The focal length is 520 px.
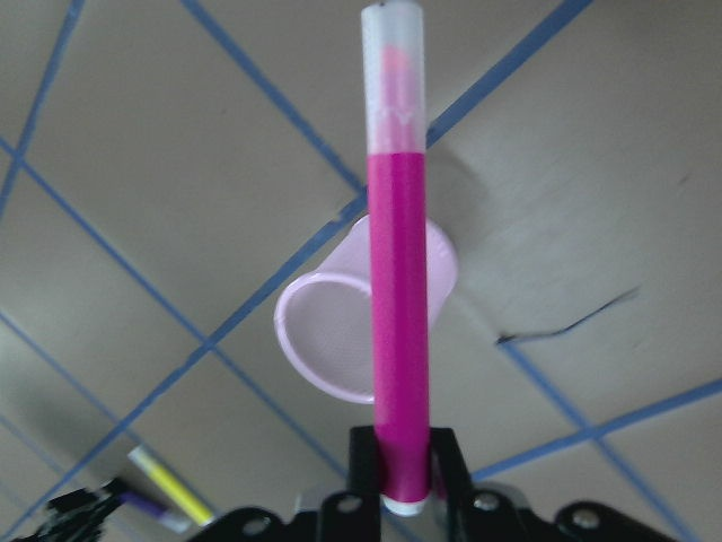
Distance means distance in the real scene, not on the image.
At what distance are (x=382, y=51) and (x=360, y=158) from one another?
0.219m

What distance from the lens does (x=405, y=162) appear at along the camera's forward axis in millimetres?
131

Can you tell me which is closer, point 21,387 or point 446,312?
point 446,312

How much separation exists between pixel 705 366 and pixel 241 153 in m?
0.339

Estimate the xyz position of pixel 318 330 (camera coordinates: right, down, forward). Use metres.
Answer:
(-0.029, 0.038, 0.337)

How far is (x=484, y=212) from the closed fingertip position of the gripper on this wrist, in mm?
207

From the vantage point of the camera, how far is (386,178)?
132 millimetres

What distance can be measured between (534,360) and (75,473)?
70.8 centimetres

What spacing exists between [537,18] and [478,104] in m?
0.052

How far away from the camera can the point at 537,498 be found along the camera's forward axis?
17.24 inches

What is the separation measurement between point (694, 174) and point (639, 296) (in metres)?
0.080

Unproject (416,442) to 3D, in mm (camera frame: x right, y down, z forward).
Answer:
(14, 46, 142)

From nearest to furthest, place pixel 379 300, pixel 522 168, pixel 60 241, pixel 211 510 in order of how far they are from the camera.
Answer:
1. pixel 379 300
2. pixel 522 168
3. pixel 60 241
4. pixel 211 510

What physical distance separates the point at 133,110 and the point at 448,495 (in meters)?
0.379

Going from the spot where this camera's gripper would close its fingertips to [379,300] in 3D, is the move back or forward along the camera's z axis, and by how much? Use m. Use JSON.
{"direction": "back", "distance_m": 0.022}

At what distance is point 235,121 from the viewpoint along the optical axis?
1.211 ft

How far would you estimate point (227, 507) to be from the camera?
0.643 metres

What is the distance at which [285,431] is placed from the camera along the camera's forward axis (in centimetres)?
52.3

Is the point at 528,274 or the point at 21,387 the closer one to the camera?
the point at 528,274

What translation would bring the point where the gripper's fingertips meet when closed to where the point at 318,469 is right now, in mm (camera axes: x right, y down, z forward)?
(-57, 144, 374)

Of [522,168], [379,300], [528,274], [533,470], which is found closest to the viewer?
[379,300]

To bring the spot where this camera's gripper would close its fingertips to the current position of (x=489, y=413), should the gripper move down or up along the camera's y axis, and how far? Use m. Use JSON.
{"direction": "down", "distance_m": 0.054}

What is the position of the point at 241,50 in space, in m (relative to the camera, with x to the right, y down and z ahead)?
(-0.079, -0.144, 0.341)

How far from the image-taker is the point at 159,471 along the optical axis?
65.1 centimetres

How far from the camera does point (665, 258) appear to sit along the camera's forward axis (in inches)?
11.98

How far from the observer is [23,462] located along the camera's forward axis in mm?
816

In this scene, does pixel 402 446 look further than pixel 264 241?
No
